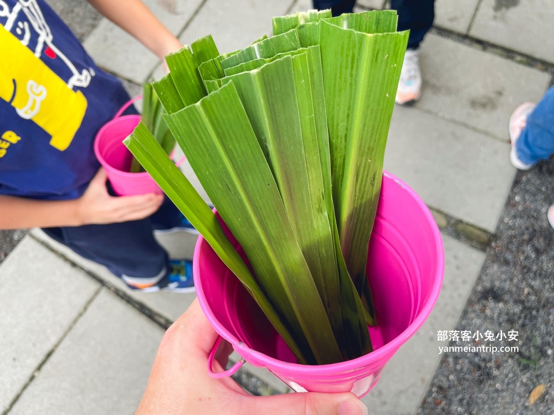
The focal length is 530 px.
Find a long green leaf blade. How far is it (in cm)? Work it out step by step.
Pixel: (358, 128)
Edge pixels: (360, 294), (362, 33)
Size in the image = sqrt((362 - 360)**2 + (294 - 33)**2) = 261 px
Real size ~ 11.4 cm
Distance from the camera = focal length * real size / size in the image = 530 * 11.4 / 261 = 23.1 cm
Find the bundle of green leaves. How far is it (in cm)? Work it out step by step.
Pixel: (288, 165)
Edge pixels: (275, 19), (308, 362)
Size in the image = sqrt((308 - 275)**2 + (362 - 19)**2) = 345 px
Real size ~ 14.7 cm
Distance from the camera = focal length * real size / size in the image = 530 * 14.7 / 345 = 22.6 cm
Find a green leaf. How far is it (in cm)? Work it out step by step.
Pixel: (303, 170)
Edge pixels: (272, 59), (352, 358)
Size in the image = sqrt((352 - 272)**2 + (358 - 59)**2) = 310 px
Real size ~ 13.2 cm
Distance from the camera = focal length * real size / size in the image = 530 * 13.2 / 310 = 22.6 cm
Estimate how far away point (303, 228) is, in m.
0.248
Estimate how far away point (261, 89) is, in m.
0.204
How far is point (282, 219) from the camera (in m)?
0.237
